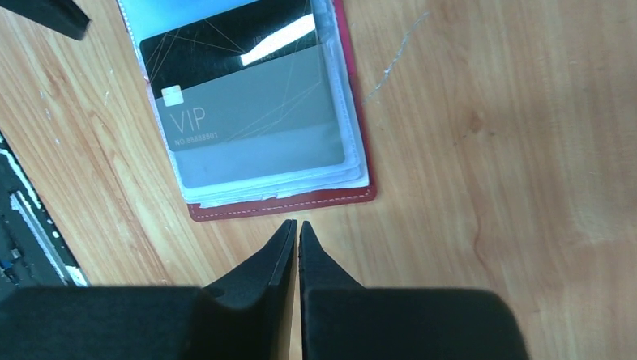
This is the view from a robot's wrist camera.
**Question:** does the point at (291, 112) exceed 300 mm in distance from the camera
Return JSON.
**Answer:** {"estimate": false}

**Question:** Which of the point at (627, 345) and the point at (6, 133) is at the front, depth-wise? Return JSON.
**Answer:** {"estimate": "point at (627, 345)"}

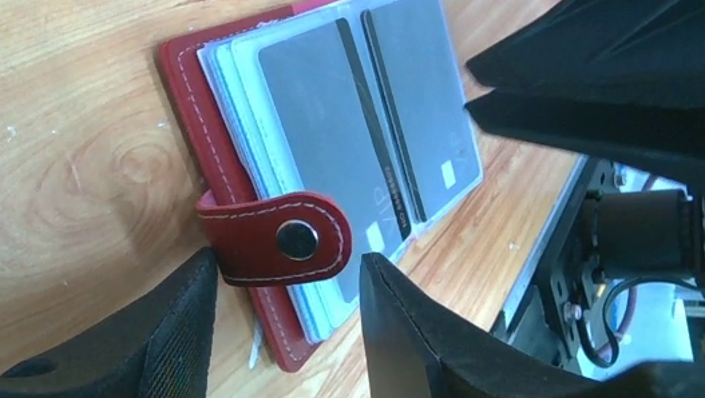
**Question:** does the point at (376, 79) exceed 500 mm in distance from the camera
Return JSON.
**Answer:** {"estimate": false}

**Question:** Which of the point at (384, 201) and the point at (260, 338) is at the front, depth-wise? Return JSON.
**Answer:** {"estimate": "point at (260, 338)"}

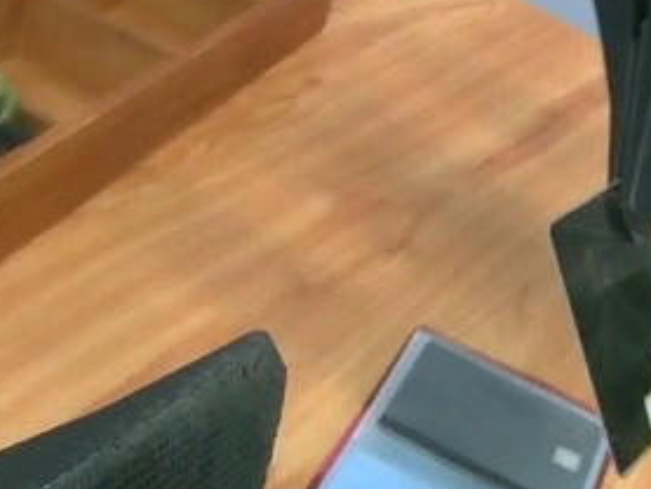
**Question:** does the point at (388, 337) exceed 200 mm in distance from the camera
Return JSON.
**Answer:** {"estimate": true}

**Question:** Which of the point at (602, 363) and the point at (106, 337) is at the front, depth-wise? Return JSON.
**Answer:** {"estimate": "point at (602, 363)"}

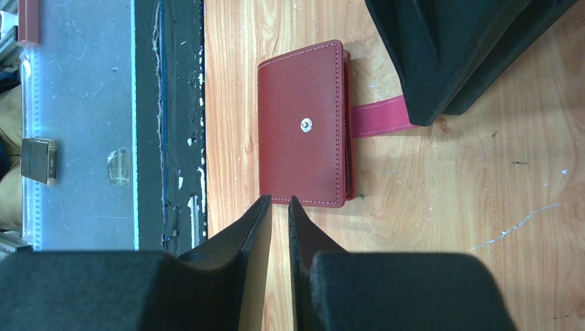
**Question:** does the point at (501, 149) exceed 120 mm in distance from the camera
Return JSON.
**Answer:** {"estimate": true}

**Question:** Which of the point at (419, 143) and the point at (137, 229) is at the front, depth-wise? Return JSON.
**Answer:** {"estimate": "point at (419, 143)"}

